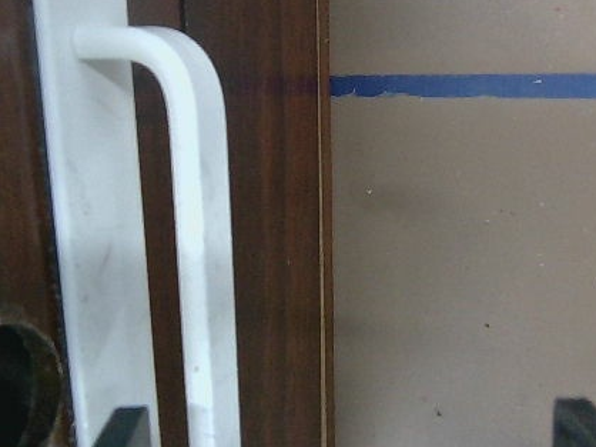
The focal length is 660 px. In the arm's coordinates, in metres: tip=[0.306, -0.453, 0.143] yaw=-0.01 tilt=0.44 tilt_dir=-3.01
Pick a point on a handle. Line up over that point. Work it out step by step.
Handle: at (87, 42)
Where the gripper would land: (464, 261)
Error right in the image ≈ -0.052 m
Error up in the image ≈ 0.090 m
Image right, in the arm's axes = (cos(yaw), sin(yaw)) = (cos(-0.01), sin(-0.01)) = (1.000, -0.010)
Image up, in the arm's axes = (-sin(yaw), cos(yaw)) = (0.010, 1.000)
Move = error right · image right + error up · image up = -0.052 · (1.000, -0.010) + 0.090 · (0.010, 1.000) = (-0.051, 0.091) m
Goal = tip + move = (0.306, -0.453) + (-0.051, 0.091) = (0.255, -0.362) m
Distance to move = √((-0.051)² + 0.091²) = 0.104 m
Lined up already (within 0.02 m)? 0.104 ≥ 0.02, so no
